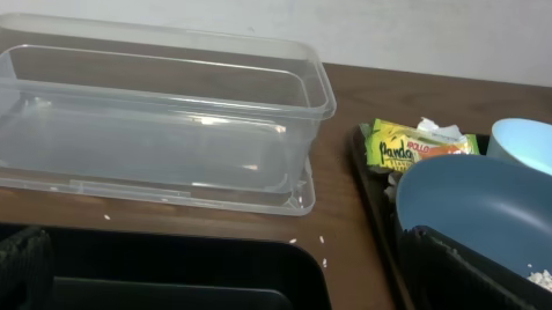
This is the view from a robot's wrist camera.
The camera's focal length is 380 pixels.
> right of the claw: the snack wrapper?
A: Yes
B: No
A
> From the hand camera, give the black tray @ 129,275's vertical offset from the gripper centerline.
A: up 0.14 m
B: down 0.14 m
B
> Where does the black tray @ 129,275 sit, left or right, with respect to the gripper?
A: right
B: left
B
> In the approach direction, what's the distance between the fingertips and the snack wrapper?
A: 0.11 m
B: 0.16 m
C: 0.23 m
C
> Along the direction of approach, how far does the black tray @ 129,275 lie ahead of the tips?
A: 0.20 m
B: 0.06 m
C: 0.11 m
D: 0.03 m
C
